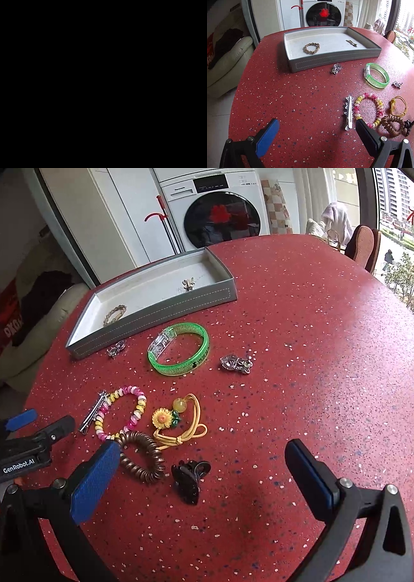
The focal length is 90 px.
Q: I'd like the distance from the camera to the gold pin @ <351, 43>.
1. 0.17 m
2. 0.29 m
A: 2
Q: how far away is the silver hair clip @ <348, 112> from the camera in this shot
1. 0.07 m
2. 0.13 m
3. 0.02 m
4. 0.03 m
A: 2
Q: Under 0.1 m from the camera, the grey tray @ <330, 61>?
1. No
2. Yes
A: 1
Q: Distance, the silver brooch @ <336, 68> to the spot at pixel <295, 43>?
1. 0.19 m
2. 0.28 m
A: 1
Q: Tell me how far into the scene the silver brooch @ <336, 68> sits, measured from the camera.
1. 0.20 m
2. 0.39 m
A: 1
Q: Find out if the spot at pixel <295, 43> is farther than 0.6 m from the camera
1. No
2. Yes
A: 1
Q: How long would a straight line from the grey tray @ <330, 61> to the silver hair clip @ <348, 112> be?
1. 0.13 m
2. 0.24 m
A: 1
